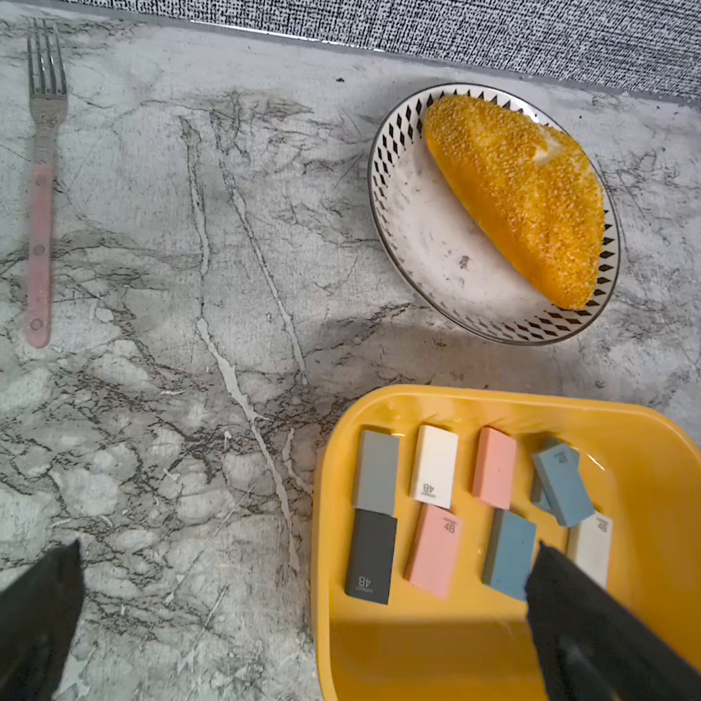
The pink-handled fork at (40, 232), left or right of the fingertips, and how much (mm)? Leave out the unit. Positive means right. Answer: -163
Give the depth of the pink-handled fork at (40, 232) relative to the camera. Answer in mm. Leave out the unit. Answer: 293
